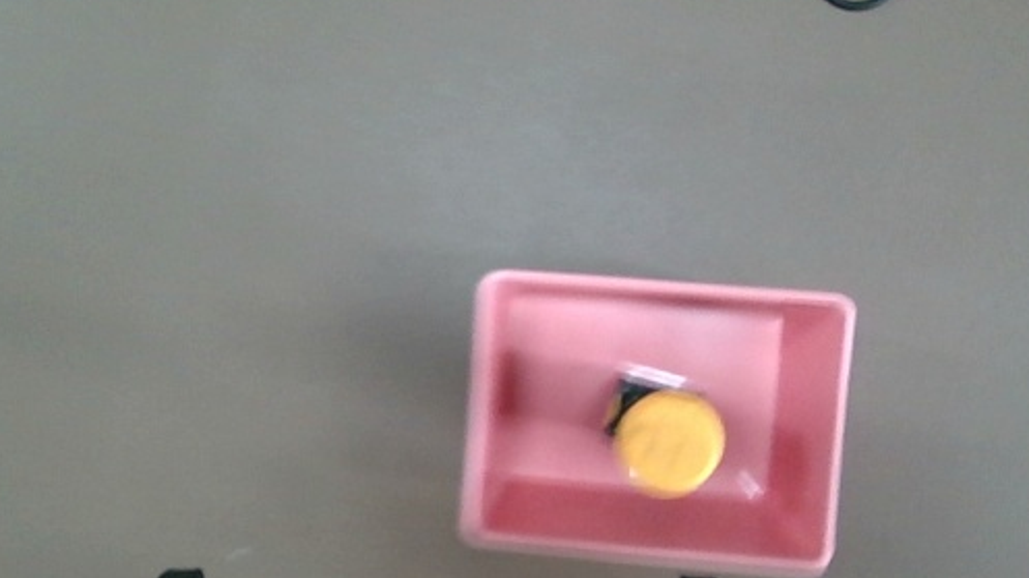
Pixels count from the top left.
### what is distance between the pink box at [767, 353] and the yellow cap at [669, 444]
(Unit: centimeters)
around 9.9 cm

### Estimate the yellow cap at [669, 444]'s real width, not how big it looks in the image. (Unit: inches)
around 1.6 in

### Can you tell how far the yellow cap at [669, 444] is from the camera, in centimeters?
around 29.8 cm

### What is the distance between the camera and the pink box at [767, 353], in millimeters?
around 370 mm

